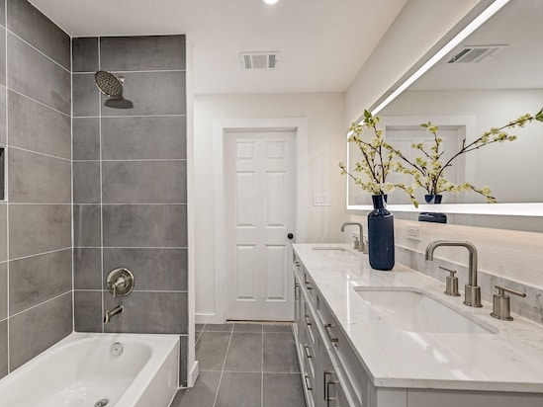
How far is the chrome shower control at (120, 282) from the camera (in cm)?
204.5
